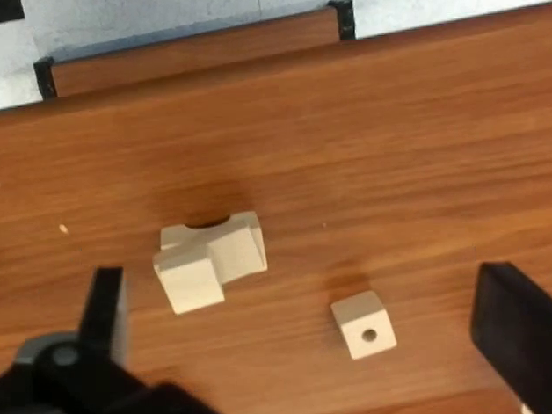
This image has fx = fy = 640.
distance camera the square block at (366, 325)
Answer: Looks like 42.9 cm.
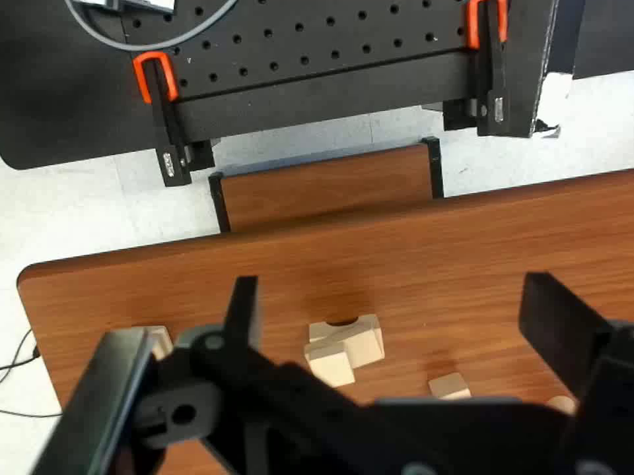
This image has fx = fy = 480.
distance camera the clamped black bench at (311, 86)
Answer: Looks like 41.2 cm.
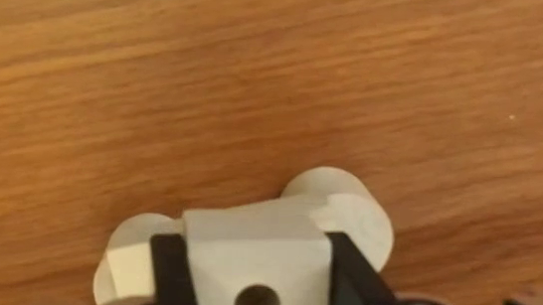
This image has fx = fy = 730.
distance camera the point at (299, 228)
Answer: Looks like 17.2 cm.
